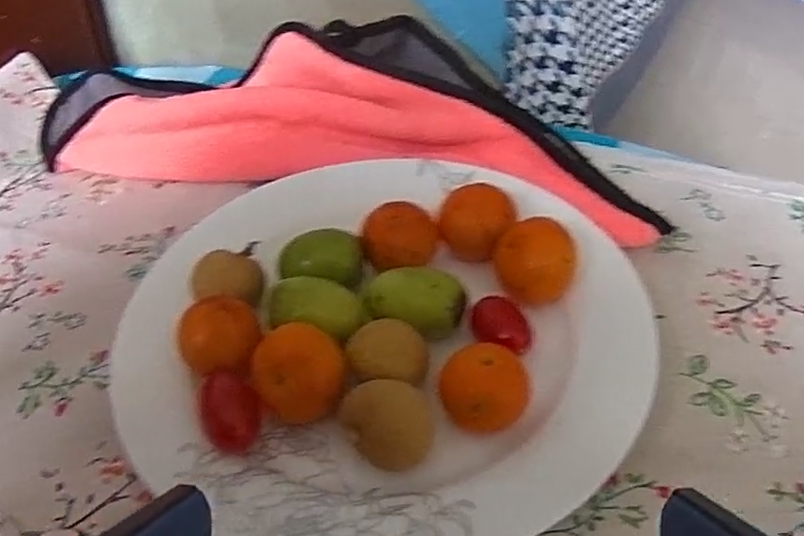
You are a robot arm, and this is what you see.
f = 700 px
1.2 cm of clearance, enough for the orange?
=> No.
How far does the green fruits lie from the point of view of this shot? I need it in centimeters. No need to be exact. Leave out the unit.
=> 24
